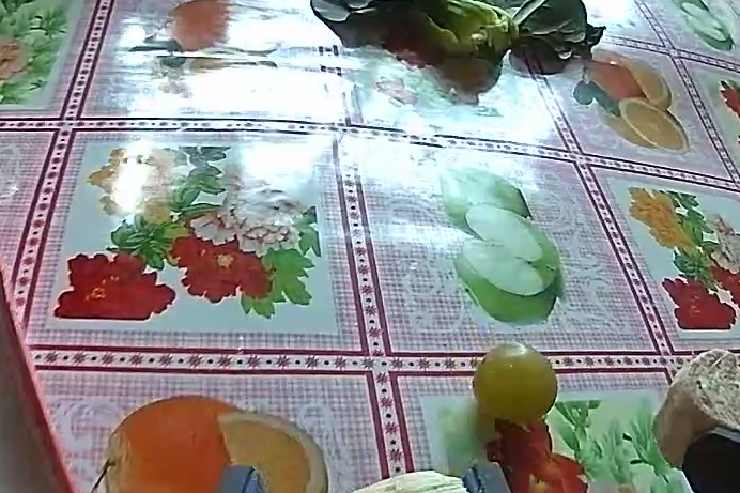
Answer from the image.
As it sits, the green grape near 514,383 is 0.8 in tall.
